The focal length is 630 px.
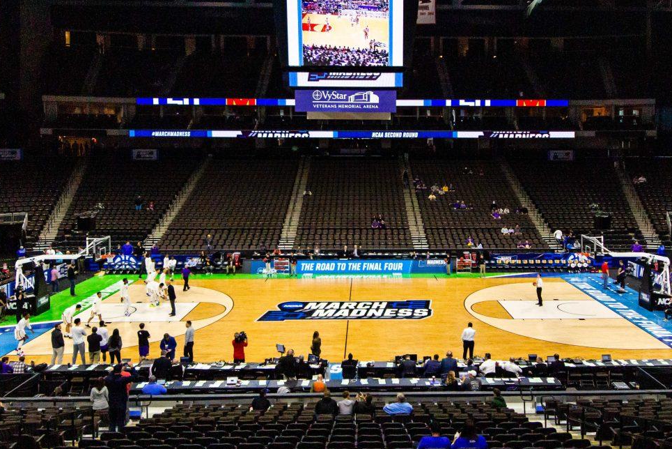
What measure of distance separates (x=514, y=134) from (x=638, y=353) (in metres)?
26.0

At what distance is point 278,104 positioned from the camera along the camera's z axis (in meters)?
43.2

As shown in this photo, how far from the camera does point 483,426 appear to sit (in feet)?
35.8

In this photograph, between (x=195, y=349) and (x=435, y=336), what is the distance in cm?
815

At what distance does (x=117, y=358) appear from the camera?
18493mm

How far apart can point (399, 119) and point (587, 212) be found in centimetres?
1476

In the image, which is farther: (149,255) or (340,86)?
(149,255)

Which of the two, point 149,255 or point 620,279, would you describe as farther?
point 149,255

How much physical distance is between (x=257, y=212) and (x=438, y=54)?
70.5ft

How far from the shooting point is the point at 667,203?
4012 cm

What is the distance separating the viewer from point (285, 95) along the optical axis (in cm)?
4428

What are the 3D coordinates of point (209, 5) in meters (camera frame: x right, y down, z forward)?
(-9.27, -16.11, 46.08)

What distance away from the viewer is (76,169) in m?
44.4

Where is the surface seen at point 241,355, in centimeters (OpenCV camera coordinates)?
(-273, 377, 1825)

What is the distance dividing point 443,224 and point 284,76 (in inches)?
642

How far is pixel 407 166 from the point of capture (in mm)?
46585

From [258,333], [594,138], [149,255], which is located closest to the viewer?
[258,333]

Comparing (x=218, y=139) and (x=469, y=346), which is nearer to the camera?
(x=469, y=346)

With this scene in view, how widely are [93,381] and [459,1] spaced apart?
38631mm

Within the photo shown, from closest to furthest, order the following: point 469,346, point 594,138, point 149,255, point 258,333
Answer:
point 469,346 < point 258,333 < point 149,255 < point 594,138

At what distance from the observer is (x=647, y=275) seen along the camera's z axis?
86.8 feet

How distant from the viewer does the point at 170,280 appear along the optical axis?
31879 millimetres

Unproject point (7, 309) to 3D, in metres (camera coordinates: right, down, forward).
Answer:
(-13.40, 3.48, 25.56)
